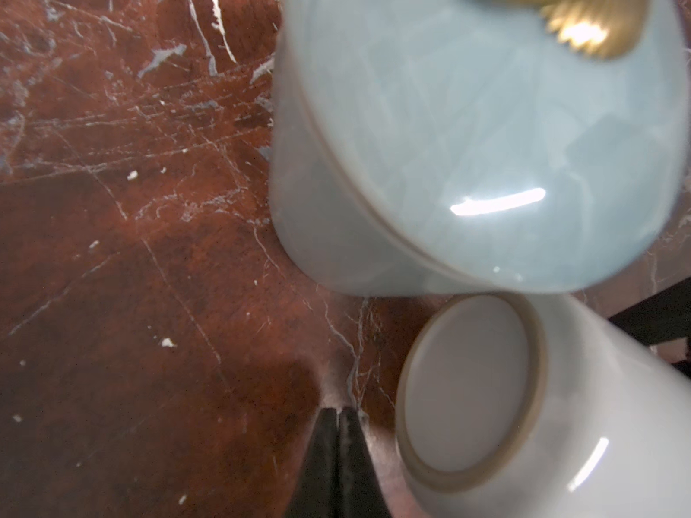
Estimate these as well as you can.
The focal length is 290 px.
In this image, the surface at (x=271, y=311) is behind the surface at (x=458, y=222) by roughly 7 cm.
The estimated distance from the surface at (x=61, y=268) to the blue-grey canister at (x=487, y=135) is 13 cm.
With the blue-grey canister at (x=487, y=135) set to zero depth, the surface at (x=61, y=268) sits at 5 cm.
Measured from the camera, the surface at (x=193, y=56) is 12 cm away.
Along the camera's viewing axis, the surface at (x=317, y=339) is 12 cm out.
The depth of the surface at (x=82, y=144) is 10 cm.
